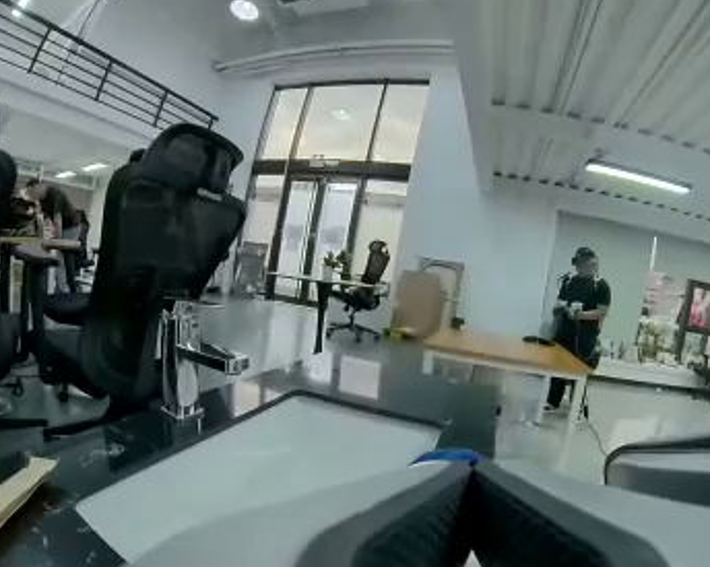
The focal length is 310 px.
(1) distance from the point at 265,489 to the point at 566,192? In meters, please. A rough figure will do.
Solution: 4.89 meters
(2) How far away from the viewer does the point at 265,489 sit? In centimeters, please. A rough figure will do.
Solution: 35 centimeters
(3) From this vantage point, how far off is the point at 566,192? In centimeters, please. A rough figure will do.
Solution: 376 centimeters
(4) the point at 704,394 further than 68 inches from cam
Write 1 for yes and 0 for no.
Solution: 1
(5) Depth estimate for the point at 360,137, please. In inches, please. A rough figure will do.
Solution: 211 inches
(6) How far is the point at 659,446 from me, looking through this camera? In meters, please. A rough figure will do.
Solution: 0.07 meters
